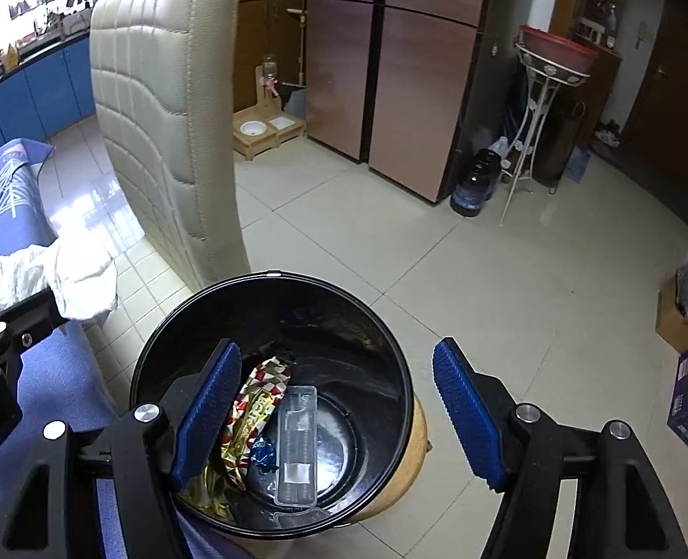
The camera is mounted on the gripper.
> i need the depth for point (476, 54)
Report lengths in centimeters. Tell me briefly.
Close to 92.0 centimeters.
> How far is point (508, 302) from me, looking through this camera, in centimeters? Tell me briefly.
Maybe 116.0 centimeters.
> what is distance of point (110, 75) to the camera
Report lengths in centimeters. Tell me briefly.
About 32.6 centimeters from the camera.
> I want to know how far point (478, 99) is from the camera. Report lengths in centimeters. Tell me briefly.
Looks like 112.6 centimeters.
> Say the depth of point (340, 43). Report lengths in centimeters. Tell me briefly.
I'd say 122.4 centimeters.
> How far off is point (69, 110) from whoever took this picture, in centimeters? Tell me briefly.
It's 191.9 centimeters away.
